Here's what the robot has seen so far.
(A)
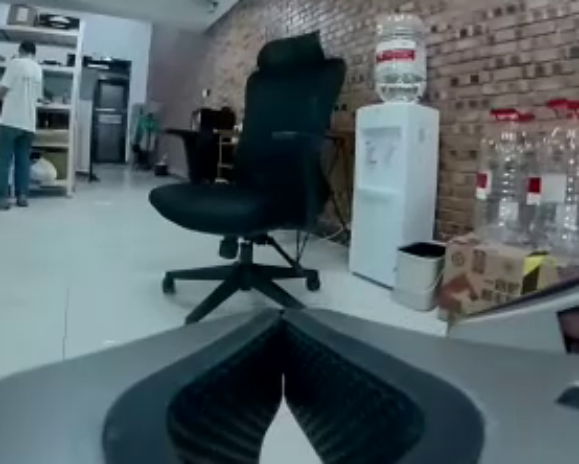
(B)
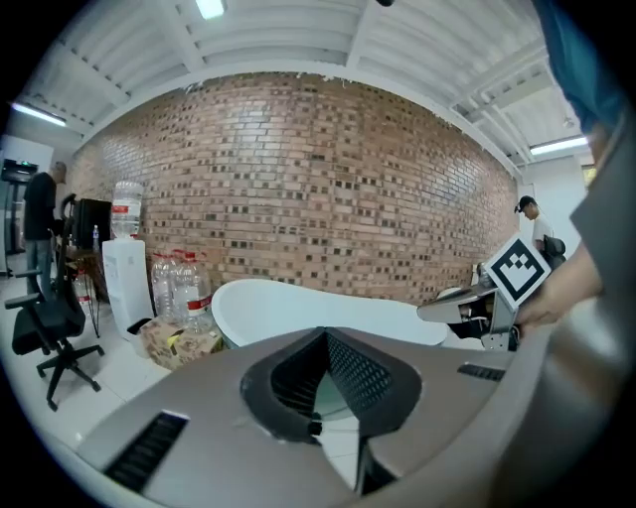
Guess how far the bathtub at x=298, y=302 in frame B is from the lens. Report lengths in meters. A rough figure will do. That's 1.0 m.
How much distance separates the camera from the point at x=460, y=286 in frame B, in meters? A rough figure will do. 1.3 m or so.
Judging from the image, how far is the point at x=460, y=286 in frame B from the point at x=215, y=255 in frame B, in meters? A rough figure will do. Somewhere around 2.4 m.
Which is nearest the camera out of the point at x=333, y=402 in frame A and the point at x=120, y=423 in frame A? The point at x=120, y=423 in frame A is the nearer one.
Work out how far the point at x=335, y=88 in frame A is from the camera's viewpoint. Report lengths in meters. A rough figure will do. Around 1.1 m.
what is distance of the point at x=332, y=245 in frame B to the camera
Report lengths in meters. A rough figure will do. I'd say 1.1 m.
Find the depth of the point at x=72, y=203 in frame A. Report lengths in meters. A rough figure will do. It's 2.8 m away.
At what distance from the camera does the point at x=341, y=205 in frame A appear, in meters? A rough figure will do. It's roughly 2.1 m from the lens.
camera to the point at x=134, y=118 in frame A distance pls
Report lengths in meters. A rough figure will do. The camera is 5.1 m from the point at x=134, y=118 in frame A.
